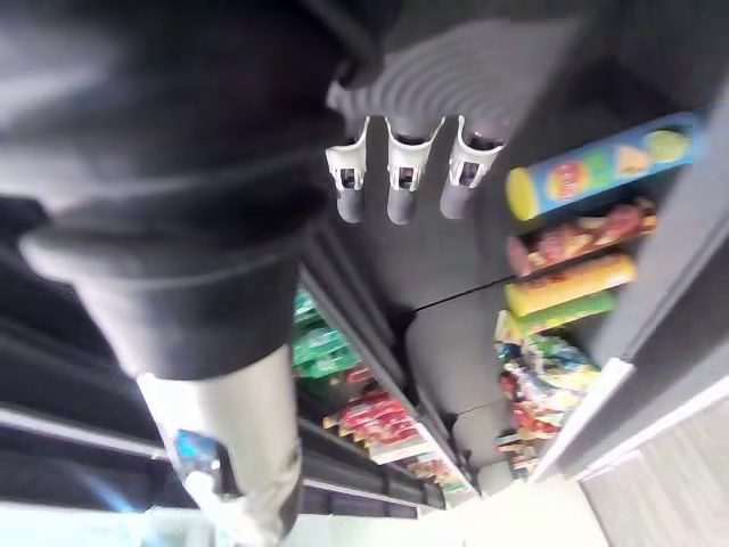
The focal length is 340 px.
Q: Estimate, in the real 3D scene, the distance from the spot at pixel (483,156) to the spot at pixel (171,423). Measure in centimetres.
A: roughly 12.9 cm
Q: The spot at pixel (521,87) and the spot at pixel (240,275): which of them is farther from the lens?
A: the spot at pixel (521,87)
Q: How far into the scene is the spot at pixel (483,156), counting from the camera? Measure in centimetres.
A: roughly 12.6 cm
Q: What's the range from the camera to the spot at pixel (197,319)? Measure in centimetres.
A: roughly 6.6 cm
